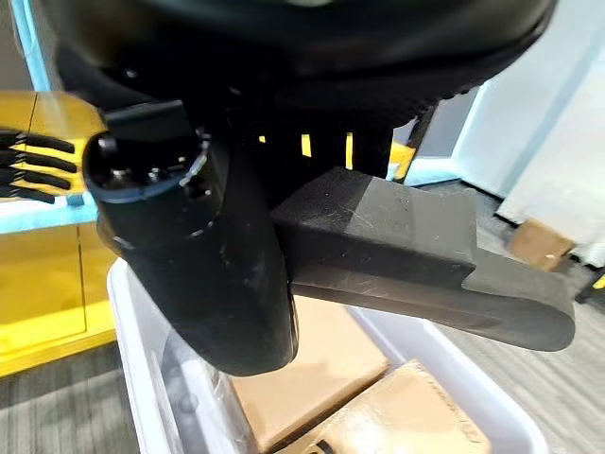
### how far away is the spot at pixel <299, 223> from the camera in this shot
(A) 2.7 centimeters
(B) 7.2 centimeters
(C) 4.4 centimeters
B

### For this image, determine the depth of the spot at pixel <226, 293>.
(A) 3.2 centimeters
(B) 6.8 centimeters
B

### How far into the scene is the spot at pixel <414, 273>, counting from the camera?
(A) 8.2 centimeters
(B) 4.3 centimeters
A

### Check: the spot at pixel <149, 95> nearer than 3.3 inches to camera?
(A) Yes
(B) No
A

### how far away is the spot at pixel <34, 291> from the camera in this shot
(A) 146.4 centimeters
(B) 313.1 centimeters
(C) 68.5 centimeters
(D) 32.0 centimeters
C

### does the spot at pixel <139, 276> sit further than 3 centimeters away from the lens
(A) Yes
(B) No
A

